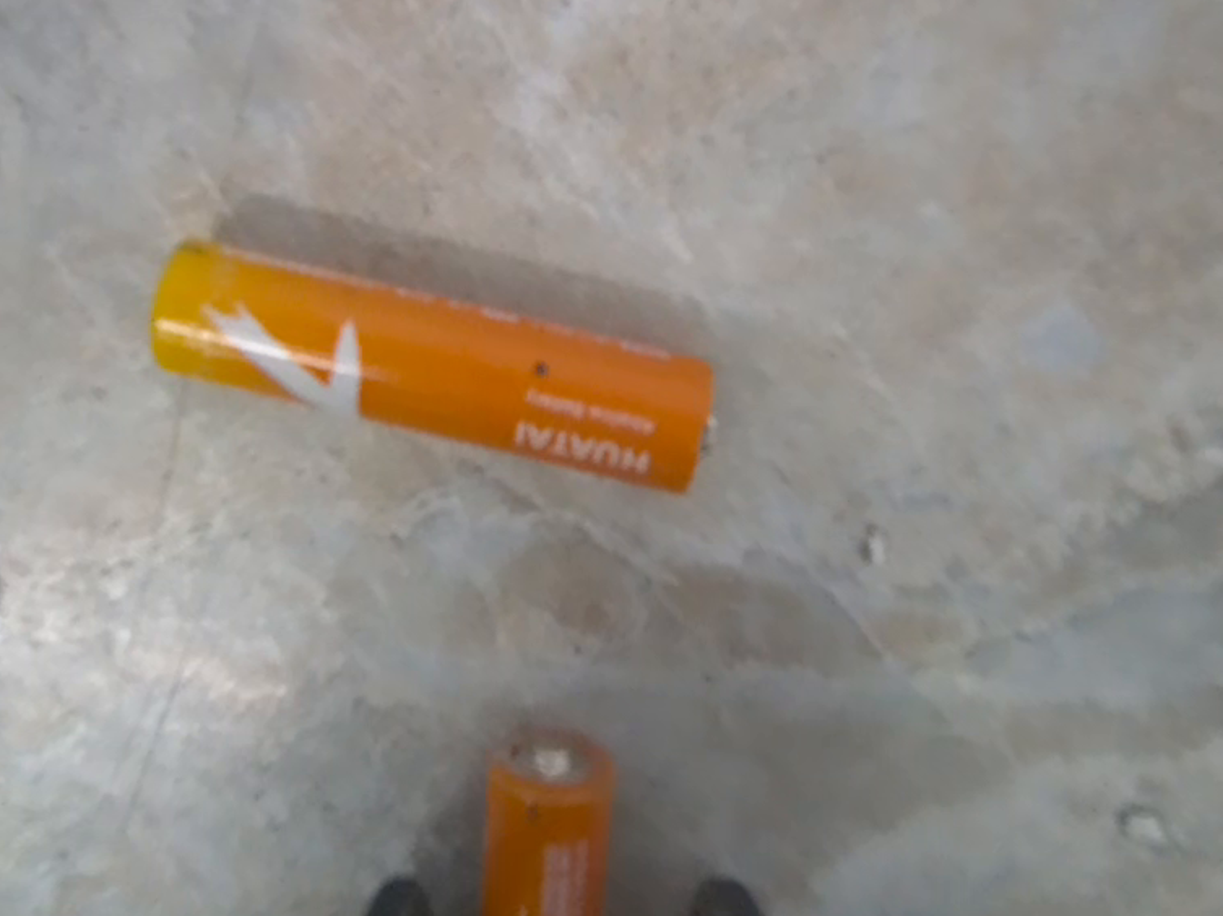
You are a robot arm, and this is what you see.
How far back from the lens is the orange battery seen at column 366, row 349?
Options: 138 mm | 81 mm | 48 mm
81 mm

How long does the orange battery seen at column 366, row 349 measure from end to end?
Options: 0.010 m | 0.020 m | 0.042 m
0.042 m

